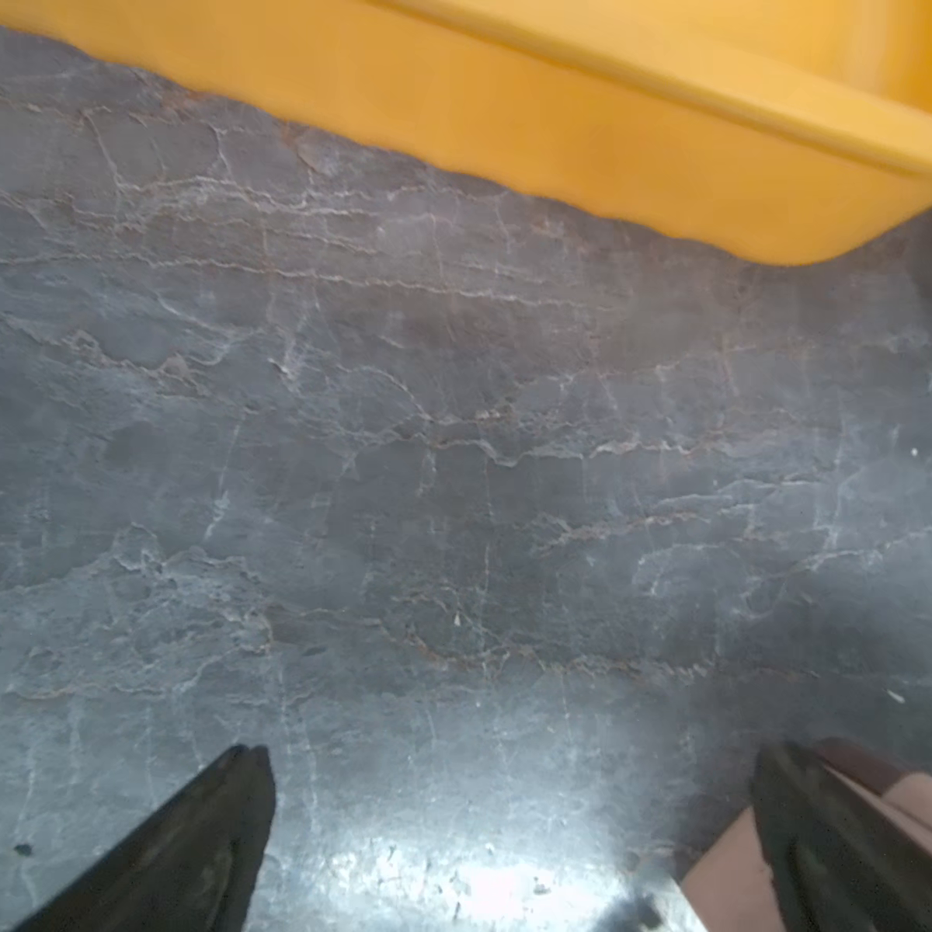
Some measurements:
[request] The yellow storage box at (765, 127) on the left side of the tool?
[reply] No
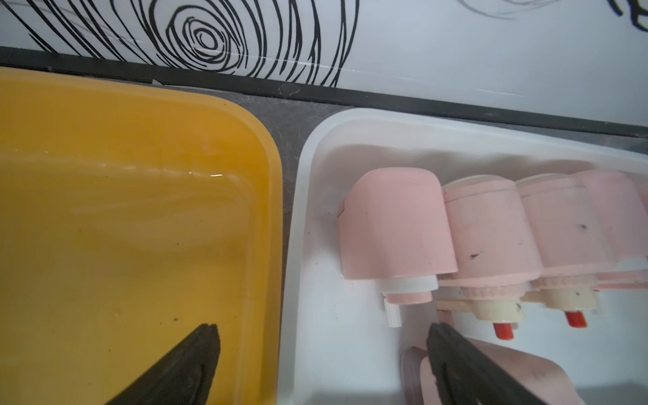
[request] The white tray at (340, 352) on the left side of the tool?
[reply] No
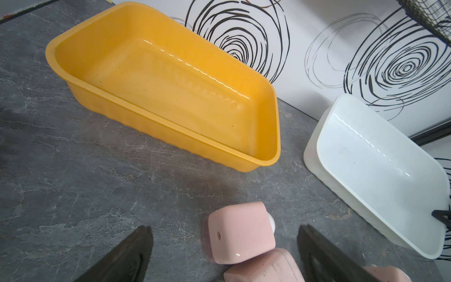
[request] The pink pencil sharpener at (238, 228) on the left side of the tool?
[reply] No
